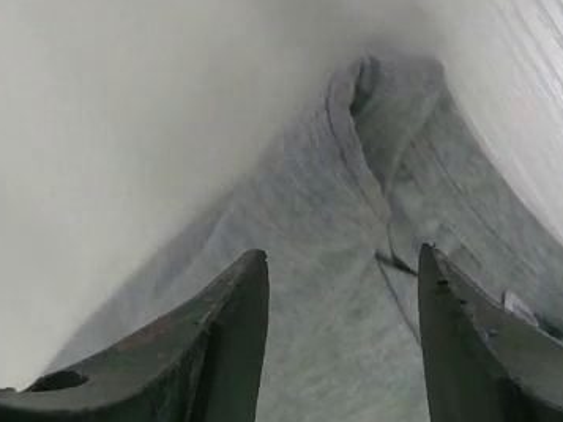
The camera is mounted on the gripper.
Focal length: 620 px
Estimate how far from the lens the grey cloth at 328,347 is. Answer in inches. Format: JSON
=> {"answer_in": 9.8}
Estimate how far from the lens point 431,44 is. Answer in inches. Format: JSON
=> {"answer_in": 8.1}
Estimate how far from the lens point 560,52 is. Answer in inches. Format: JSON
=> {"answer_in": 7.7}
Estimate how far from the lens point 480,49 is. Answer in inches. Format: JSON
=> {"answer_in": 7.9}
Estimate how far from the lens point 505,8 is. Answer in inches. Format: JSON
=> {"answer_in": 7.7}
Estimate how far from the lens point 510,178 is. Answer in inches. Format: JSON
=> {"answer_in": 8.3}
